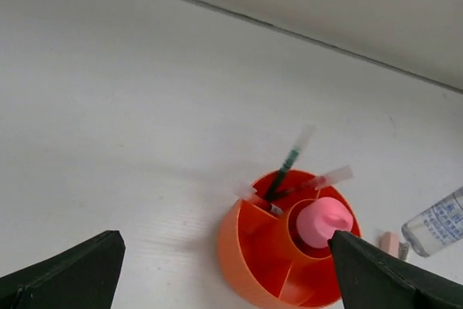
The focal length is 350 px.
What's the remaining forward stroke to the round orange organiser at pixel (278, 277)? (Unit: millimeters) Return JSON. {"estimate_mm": 78}
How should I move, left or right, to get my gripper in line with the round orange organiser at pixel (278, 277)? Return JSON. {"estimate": "right"}
